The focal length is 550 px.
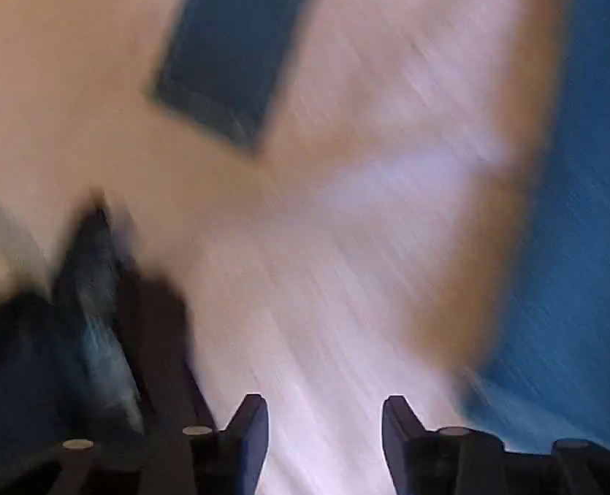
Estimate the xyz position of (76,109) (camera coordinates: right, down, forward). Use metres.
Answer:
(-0.249, -0.153, 0.541)

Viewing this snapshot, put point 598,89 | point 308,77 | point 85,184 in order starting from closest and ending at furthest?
point 598,89 → point 308,77 → point 85,184

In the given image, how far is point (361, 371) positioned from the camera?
0.271 meters

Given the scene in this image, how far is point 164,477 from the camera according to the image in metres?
0.083

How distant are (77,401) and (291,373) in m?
0.125

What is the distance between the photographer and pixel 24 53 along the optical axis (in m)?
0.685

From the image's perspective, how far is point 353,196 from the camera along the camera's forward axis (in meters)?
0.293

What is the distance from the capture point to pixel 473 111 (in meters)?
0.246

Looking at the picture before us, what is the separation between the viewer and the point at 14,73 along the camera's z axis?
2.288 feet

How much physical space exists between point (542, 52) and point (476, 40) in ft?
0.120

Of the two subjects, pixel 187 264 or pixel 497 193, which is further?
pixel 187 264

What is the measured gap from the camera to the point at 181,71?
428 millimetres

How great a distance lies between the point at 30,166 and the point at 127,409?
1.435 feet

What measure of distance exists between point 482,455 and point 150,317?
0.999 ft

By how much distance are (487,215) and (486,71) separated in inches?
2.81

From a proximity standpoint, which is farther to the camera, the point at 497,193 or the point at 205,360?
the point at 205,360

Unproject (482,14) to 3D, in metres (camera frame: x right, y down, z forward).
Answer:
(0.089, -0.120, 0.248)

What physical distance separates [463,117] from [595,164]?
0.266 feet

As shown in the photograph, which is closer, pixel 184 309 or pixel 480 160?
pixel 480 160

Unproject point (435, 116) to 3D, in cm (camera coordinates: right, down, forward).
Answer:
(6.4, -6.6, 26.0)

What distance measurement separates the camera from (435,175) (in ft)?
0.848

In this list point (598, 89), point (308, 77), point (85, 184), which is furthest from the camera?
point (85, 184)

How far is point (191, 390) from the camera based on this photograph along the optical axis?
31.7cm
